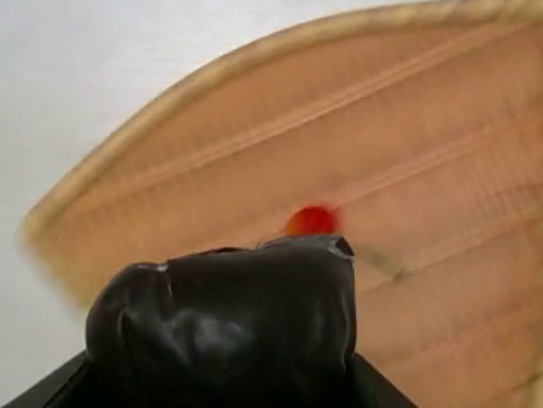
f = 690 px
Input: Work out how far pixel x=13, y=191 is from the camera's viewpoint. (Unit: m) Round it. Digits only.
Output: 0.32
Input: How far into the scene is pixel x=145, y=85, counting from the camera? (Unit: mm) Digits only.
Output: 317
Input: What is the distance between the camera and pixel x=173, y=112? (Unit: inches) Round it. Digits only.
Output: 12
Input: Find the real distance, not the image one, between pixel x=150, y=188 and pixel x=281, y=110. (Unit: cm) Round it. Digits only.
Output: 6
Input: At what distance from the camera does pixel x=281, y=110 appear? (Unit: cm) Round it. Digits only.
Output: 30
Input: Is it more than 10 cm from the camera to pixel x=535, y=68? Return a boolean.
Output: True
